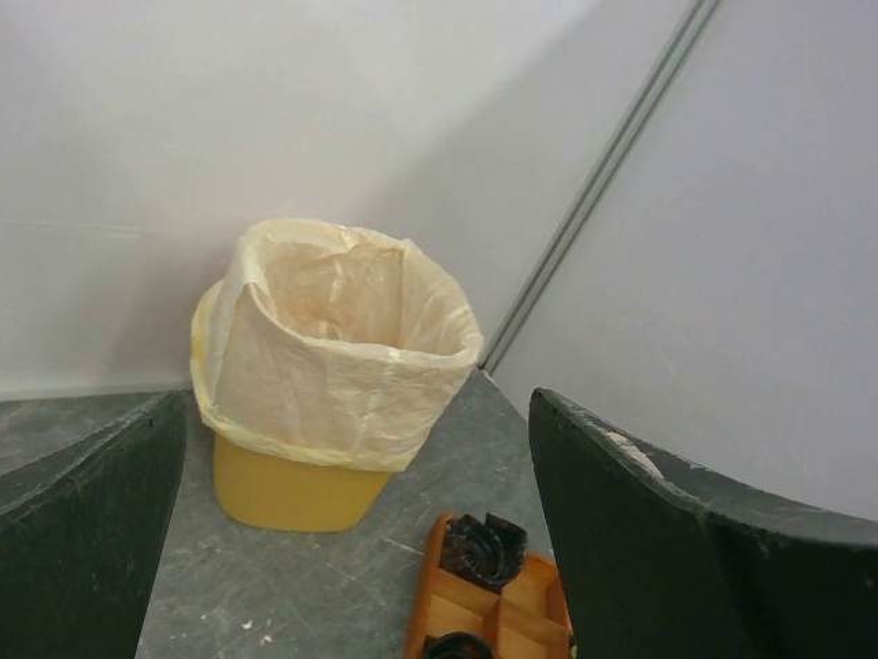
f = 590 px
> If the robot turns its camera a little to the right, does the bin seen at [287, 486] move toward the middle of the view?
no
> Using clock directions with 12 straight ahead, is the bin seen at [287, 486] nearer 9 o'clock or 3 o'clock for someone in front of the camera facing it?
3 o'clock
